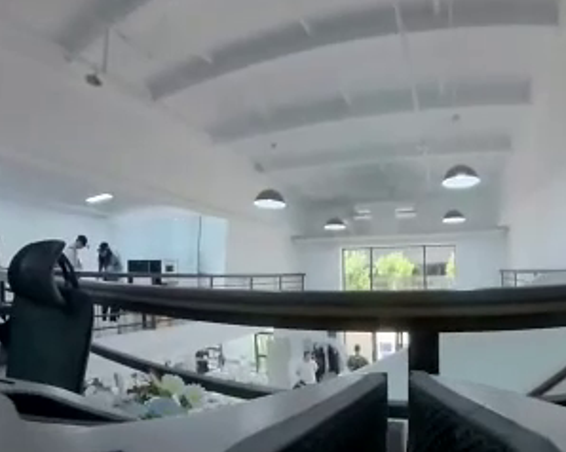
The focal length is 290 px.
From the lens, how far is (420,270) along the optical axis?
18.020 feet

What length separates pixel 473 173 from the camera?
10.393 feet

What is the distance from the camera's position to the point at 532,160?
3.142 m

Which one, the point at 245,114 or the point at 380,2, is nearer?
the point at 380,2

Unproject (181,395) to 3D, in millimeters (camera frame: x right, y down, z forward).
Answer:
(-159, 236, 398)

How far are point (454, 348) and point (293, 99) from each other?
4.243m

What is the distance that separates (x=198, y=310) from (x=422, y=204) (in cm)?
605.4

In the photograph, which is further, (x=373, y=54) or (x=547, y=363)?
(x=373, y=54)

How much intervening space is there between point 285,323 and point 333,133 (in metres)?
5.025

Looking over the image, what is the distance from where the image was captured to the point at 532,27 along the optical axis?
79.36 inches

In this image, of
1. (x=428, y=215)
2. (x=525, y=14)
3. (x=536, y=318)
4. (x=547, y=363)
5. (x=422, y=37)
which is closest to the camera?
(x=536, y=318)

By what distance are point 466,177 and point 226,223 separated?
4.737 meters

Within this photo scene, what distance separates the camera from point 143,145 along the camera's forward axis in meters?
5.208

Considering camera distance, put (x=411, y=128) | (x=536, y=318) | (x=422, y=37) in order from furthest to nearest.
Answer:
(x=411, y=128) → (x=422, y=37) → (x=536, y=318)

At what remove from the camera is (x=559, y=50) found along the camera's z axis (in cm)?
188.8

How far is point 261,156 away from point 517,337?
5.708 metres

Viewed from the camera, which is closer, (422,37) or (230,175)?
(422,37)

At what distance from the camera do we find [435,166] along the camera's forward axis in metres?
5.232

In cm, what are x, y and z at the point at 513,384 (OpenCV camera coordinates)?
(140.0, 107.0, 129.7)

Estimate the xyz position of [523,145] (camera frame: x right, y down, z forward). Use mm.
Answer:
(3814, -1433, 3527)

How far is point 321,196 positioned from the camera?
662.7 cm

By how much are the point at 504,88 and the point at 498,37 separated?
1.131 m

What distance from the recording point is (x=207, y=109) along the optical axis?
4.980 m
